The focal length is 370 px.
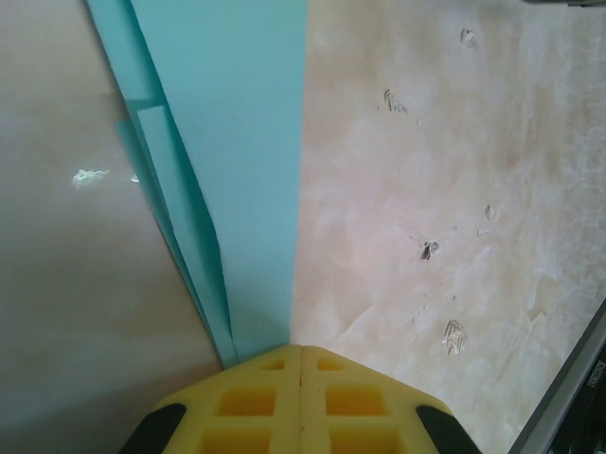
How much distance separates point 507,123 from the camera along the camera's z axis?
167mm

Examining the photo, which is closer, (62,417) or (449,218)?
(62,417)

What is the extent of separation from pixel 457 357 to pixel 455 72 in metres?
0.114

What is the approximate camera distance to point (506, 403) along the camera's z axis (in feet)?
0.658

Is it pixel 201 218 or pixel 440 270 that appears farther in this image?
pixel 440 270

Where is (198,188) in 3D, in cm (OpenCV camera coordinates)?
(-1.9, -0.8, 7.3)

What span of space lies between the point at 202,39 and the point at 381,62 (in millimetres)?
57

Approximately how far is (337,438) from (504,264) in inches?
6.11

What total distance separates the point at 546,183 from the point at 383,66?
15.6cm

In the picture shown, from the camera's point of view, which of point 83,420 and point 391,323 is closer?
point 83,420

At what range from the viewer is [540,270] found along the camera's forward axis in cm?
21.6

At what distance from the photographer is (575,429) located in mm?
289

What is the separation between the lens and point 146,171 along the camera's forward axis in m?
0.068

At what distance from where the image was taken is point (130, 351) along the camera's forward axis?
69mm

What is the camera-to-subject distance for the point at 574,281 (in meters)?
0.268

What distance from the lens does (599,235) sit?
30.5 centimetres

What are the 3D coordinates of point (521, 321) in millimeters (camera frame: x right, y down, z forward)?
(123, 50, 203)
